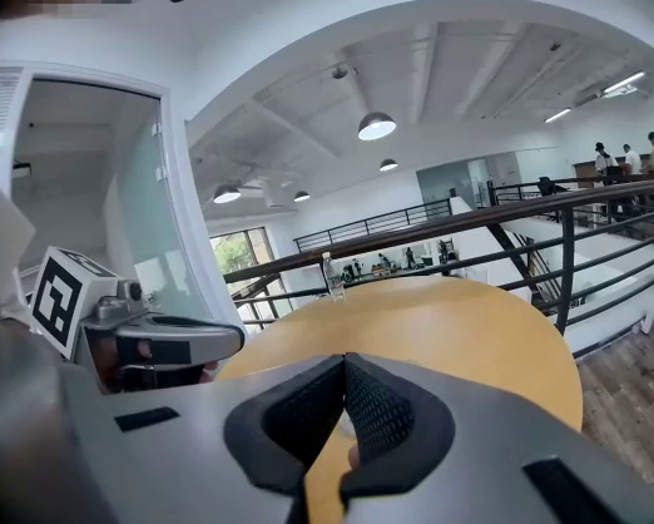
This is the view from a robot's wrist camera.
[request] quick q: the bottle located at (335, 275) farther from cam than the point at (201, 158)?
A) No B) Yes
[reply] A
